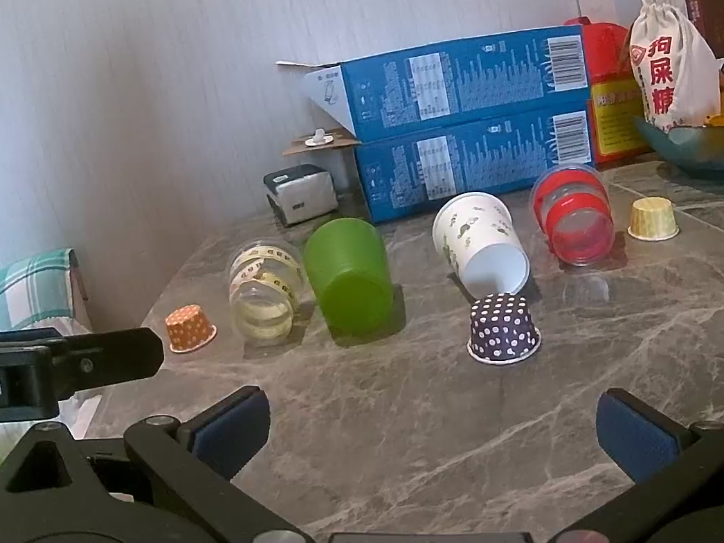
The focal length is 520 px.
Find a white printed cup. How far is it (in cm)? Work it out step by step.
Pixel: (476, 240)
Edge pixels: (446, 261), (515, 233)
Apparent span = sqrt((515 - 446)**2 + (261 - 233)**2) = 74 px
Actual span ~ 5.7 cm
Depth = focal length * actual span / apparent span = 520 * 5.7 / 74 = 40.1 cm
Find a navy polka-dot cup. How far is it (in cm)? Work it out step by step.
Pixel: (503, 331)
Edge pixels: (502, 364), (509, 294)
Apparent span = sqrt((509 - 502)**2 + (364 - 294)**2) = 70 px
Actual span ~ 4.5 cm
Depth = focal length * actual span / apparent span = 520 * 4.5 / 70 = 33.4 cm
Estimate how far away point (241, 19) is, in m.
0.73
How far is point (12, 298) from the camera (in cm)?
68.9
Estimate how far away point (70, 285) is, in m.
0.73
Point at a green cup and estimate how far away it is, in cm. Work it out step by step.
Pixel: (345, 253)
Edge pixels: (311, 284), (388, 268)
Apparent span = sqrt((388 - 311)**2 + (284 - 268)**2) = 79 px
Actual span ~ 6.1 cm
Depth = focal length * actual span / apparent span = 520 * 6.1 / 79 = 40.2 cm
